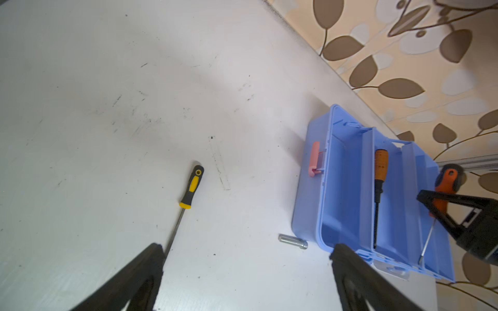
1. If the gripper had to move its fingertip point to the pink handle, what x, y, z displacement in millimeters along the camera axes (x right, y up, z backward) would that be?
(120, 62, -217)
